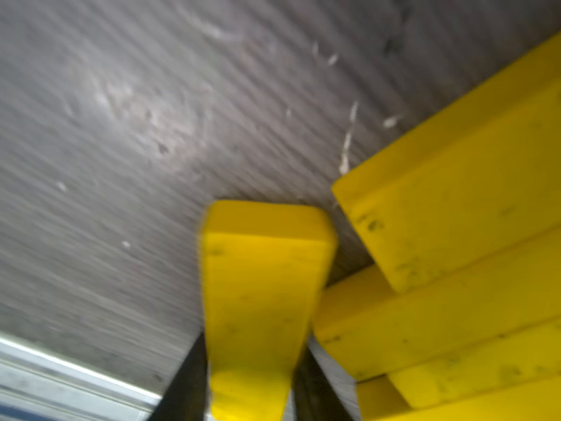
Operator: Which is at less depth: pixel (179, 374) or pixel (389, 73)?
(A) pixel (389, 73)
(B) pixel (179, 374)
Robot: A
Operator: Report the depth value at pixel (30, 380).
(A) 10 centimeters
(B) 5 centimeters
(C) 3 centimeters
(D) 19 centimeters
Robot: A
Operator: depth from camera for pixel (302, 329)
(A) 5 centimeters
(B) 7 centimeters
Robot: B
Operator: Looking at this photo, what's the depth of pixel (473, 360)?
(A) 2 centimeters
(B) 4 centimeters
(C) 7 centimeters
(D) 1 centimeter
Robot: C
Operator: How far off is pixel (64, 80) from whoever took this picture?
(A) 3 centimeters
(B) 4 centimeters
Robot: B
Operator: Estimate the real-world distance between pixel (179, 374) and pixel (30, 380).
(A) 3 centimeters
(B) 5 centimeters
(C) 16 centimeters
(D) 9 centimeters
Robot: D
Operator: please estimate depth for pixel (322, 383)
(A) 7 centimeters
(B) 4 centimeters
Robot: A
